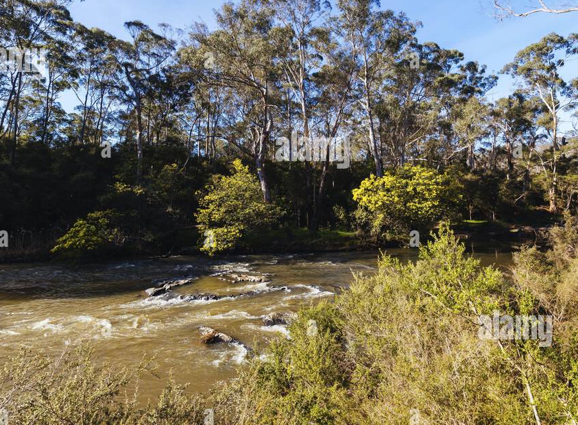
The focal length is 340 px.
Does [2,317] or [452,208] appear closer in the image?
[2,317]

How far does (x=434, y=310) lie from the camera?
184 inches

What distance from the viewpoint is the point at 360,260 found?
17.5 m

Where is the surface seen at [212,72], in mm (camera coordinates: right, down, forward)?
(-5208, -9777, 23473)

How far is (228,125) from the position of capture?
30949 millimetres

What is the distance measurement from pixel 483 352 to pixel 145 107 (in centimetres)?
3246

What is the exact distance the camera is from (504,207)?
27095mm

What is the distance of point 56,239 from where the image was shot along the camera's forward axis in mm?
18743

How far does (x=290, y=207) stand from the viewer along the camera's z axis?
83.9ft

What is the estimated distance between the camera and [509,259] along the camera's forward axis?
15.3m

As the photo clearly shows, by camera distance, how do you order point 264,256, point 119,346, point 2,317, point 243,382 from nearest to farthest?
1. point 243,382
2. point 119,346
3. point 2,317
4. point 264,256

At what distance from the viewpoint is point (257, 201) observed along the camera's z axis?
811 inches

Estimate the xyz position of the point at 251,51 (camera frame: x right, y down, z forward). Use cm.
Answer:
(-225, -1024, 2109)

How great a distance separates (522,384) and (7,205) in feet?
81.0

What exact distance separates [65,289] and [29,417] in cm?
1118

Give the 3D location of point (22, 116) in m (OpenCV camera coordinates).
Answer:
(-25.34, -9.36, 34.26)

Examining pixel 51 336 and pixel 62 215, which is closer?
pixel 51 336

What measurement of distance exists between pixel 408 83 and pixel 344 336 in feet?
97.3

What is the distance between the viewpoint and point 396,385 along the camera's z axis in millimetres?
3939

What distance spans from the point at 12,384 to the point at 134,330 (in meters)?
5.20

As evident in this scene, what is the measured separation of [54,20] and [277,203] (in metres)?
19.2

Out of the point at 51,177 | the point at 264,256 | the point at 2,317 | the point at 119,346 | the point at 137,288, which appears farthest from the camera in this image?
the point at 51,177
